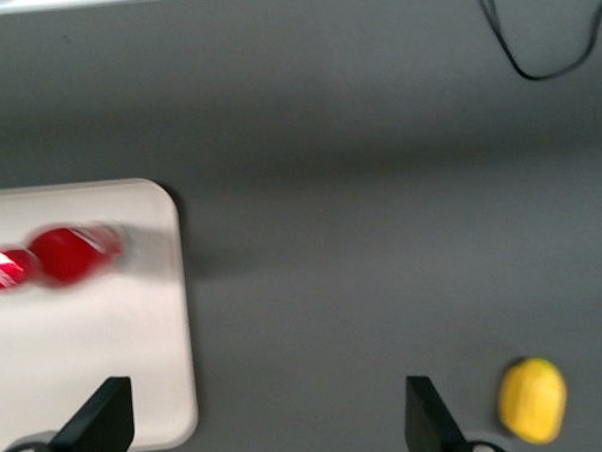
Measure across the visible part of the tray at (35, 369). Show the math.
True span ~ 24.2 cm
Opposite edges: (30, 188), (49, 429)
Span in the image = sqrt((49 - 30)**2 + (429 - 188)**2) = 242 px
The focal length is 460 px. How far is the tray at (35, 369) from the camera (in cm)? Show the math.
Depth = focal length * true span / span in the image = 460 * 24.2 / 242 = 46.0 cm
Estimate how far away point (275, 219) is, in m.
0.471
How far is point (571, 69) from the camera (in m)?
0.487
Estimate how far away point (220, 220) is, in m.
0.468
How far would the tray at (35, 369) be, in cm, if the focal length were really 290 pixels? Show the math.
Depth = focal length * true span / span in the image = 290 * 24.2 / 242 = 29.0 cm
